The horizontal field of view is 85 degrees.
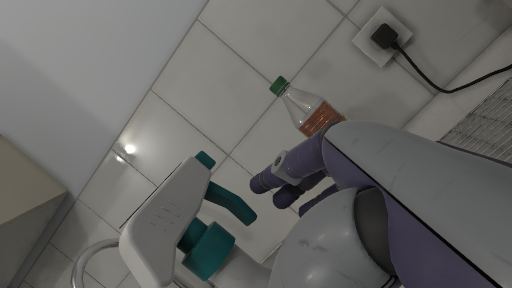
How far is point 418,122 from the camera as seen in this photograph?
57.3 cm

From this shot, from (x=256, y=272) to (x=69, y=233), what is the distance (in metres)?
0.895

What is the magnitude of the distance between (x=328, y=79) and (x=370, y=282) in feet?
1.922

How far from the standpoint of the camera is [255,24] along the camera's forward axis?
2.013 ft

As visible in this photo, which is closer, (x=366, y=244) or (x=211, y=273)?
(x=366, y=244)

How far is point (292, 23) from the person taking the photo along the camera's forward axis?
0.601m

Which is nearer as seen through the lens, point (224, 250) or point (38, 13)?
point (224, 250)

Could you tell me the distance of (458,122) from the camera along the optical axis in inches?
16.82

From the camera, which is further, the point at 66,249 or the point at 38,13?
the point at 66,249

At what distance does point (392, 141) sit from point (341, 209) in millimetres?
28

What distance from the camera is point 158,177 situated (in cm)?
74.8

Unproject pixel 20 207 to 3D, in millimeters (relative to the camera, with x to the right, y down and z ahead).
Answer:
(-573, 155, 683)

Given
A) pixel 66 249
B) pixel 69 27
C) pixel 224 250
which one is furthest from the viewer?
pixel 66 249

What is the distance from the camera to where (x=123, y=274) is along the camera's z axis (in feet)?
2.794

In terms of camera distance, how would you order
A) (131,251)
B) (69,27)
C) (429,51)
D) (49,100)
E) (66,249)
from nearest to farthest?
(131,251)
(429,51)
(69,27)
(49,100)
(66,249)

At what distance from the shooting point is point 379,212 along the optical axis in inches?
2.93

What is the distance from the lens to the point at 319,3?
58.3cm

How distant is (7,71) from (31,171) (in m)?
0.275

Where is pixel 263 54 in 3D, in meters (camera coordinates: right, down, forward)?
(0.017, -0.200, 0.626)

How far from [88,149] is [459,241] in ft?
2.861

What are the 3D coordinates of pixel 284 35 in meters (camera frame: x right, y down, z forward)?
(0.062, -0.236, 0.609)

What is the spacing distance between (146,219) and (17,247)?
912 mm

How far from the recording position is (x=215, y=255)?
0.169m
